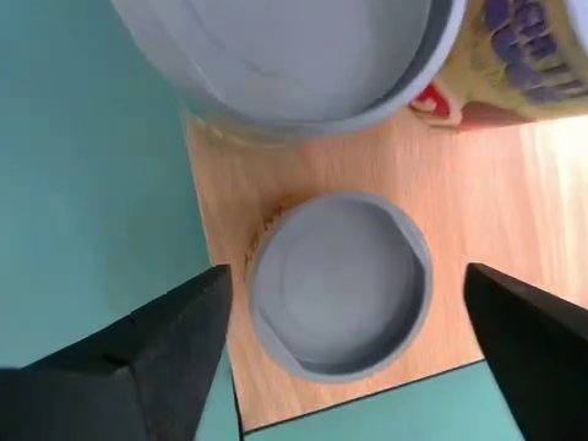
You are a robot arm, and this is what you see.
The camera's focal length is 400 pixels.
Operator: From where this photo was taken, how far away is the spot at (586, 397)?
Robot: Approximately 62 millimetres.
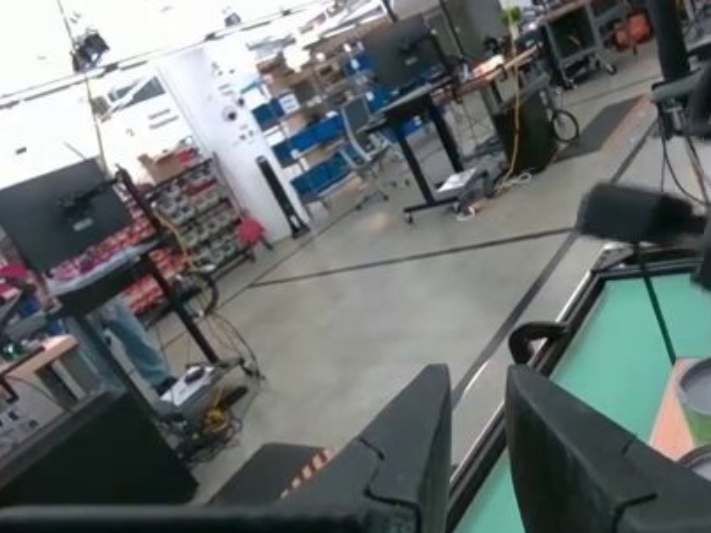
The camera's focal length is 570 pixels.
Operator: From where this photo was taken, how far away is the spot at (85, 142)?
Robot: Approximately 5076 millimetres.
